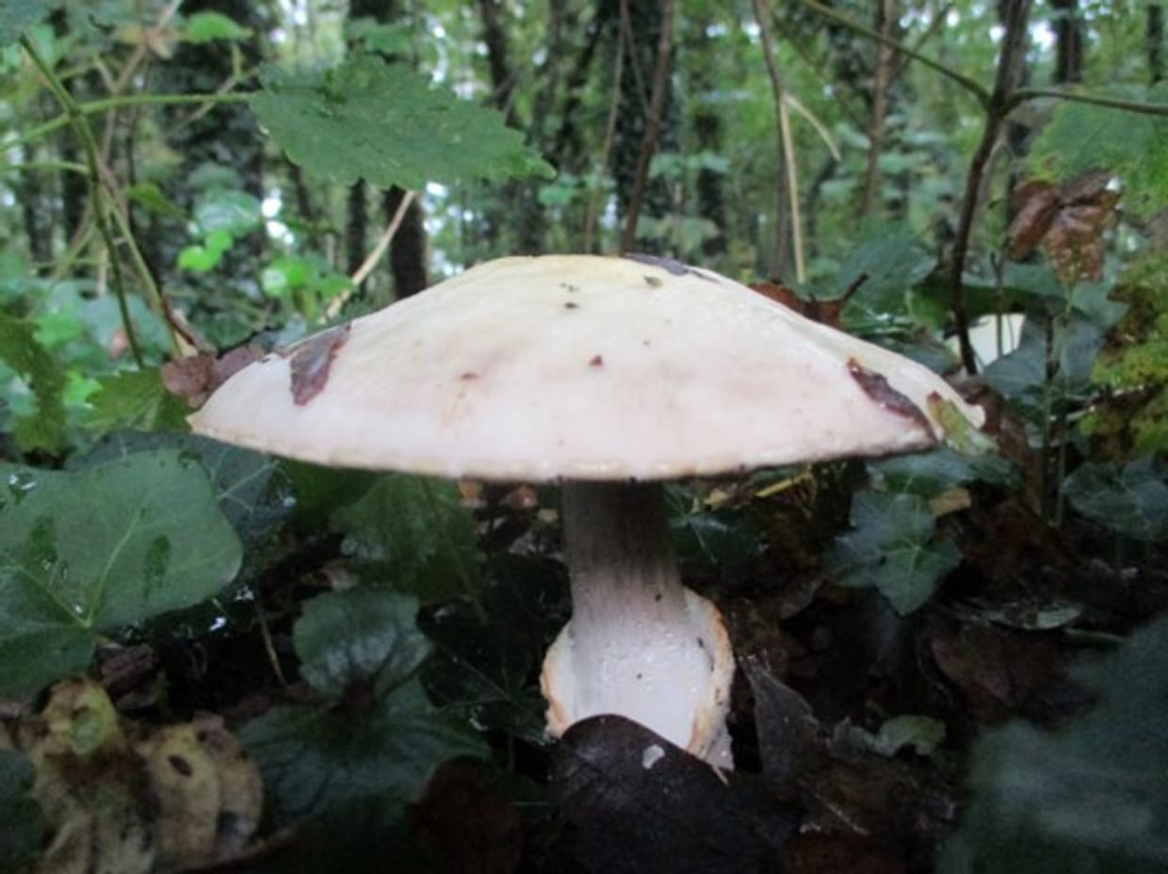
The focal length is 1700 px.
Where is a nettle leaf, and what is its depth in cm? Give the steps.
Location: (389, 129)
Edges: (251, 101), (553, 170)
Span in pixels = √((553 - 251)² + (170 - 101)²) = 310 px
True span ≈ 6.0 cm
Depth = focal length × true span / span in pixels = 1700 × 6.0 / 310 = 32.9 cm
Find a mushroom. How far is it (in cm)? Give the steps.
Location: (593, 436)
Edges: (232, 378), (979, 418)
Span in pixels = √((979 - 232)² + (418 - 378)²) = 748 px
True span ≈ 11.1 cm
Depth = focal length × true span / span in pixels = 1700 × 11.1 / 748 = 25.2 cm
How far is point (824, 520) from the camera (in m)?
0.355
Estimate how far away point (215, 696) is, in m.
0.319
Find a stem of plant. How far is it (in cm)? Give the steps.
Location: (92, 189)
Edges: (27, 38), (144, 363)
Span in pixels = √((144 - 27)² + (363 - 38)²) = 345 px
True span ≈ 7.1 cm
Depth = focal length × true span / span in pixels = 1700 × 7.1 / 345 = 35.0 cm
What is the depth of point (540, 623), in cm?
32.0
